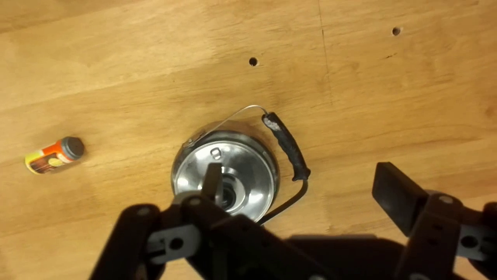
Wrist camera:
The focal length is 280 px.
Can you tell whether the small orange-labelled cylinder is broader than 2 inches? No
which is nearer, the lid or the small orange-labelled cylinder Of the lid and the small orange-labelled cylinder, the lower depth value goes to the lid.
